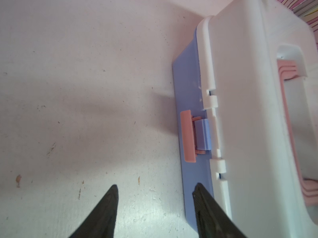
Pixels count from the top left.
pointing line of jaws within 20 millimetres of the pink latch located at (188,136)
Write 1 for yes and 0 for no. 0
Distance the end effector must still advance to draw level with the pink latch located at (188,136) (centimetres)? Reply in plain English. Measured along the approach axis, the fingertips are short of the pink latch located at (188,136) by 5.4 centimetres.
